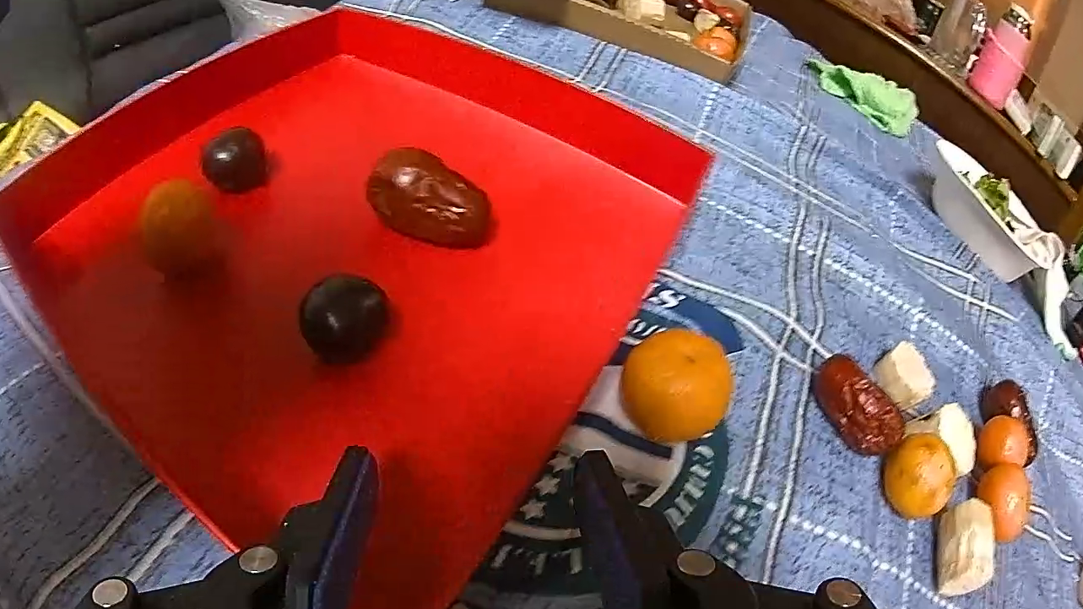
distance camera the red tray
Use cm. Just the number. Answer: 17.2
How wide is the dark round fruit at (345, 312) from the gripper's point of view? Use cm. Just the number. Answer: 2.7
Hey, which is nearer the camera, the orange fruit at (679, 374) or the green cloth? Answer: orange fruit
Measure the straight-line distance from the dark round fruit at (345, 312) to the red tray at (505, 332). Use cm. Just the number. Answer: 5.4
